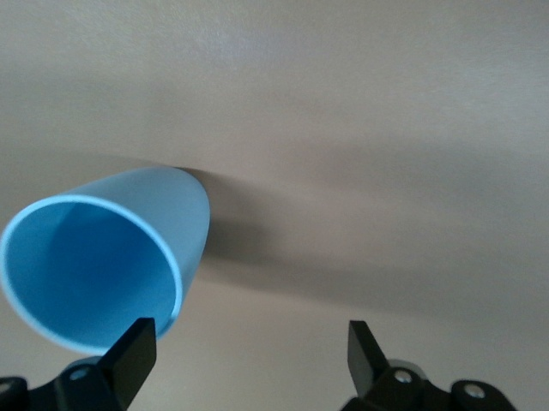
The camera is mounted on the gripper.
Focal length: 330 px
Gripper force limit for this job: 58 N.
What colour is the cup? Light blue
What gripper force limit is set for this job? 58 N
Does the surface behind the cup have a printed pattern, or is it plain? The surface is plain, with no printed pattern, only soft shadows across it.
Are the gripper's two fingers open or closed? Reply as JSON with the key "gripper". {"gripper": "open"}
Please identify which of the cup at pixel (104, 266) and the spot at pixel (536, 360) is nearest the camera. The cup at pixel (104, 266).
